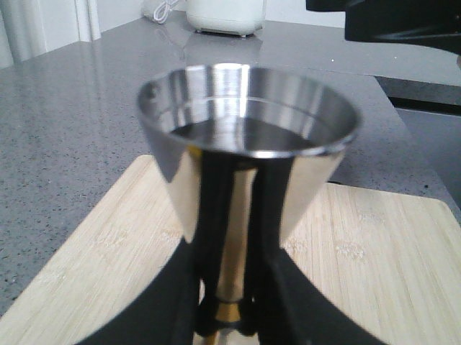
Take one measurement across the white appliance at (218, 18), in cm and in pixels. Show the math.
Actual size: about 20.0 cm
Opposite edges: (187, 18), (263, 18)
Size in pixels = 263 - 187 = 76 px
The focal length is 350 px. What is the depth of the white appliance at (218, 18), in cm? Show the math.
Depth = focal length * actual size / size in pixels = 350 * 20.0 / 76 = 92.1 cm
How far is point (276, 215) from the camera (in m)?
0.071
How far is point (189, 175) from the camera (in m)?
0.065
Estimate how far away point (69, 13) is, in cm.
71.9
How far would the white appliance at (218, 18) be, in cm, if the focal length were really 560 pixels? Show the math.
Depth = focal length * actual size / size in pixels = 560 * 20.0 / 76 = 147.4 cm
